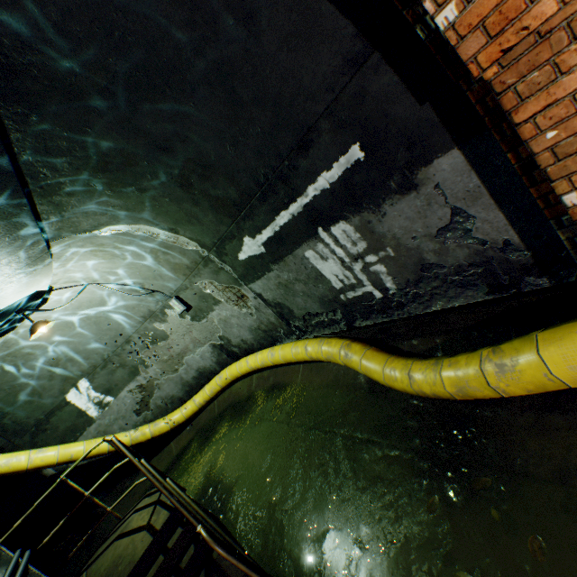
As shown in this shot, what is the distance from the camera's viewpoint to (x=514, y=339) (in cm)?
229

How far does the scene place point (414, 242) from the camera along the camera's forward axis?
3086 millimetres

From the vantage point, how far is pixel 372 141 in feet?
8.45

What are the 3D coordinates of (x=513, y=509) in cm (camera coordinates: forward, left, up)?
(225, -175, -172)

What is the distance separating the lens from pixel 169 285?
22.2 feet

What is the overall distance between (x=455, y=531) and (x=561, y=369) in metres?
1.63

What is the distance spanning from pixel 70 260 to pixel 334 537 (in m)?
5.71

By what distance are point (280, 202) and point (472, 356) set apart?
2.64 m

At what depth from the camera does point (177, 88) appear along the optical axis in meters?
2.52

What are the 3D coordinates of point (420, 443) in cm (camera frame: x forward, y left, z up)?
(306, -140, -164)

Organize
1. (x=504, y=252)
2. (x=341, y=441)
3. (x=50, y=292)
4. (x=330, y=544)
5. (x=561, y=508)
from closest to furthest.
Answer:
1. (x=561, y=508)
2. (x=504, y=252)
3. (x=330, y=544)
4. (x=341, y=441)
5. (x=50, y=292)

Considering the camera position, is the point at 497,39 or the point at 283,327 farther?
the point at 283,327

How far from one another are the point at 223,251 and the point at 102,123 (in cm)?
265

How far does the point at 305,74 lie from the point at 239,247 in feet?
9.37

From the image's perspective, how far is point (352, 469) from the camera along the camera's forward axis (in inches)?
141

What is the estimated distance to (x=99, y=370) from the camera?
301 inches

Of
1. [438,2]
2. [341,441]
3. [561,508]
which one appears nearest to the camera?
[438,2]

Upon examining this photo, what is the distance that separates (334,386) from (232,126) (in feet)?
13.1

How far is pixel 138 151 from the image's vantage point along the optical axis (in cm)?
316

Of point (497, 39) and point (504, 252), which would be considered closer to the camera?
point (497, 39)

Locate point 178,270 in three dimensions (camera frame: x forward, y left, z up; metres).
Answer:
(6.23, 2.37, 0.40)

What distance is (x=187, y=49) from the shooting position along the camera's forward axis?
2213mm

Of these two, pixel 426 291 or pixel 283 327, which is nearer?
pixel 426 291
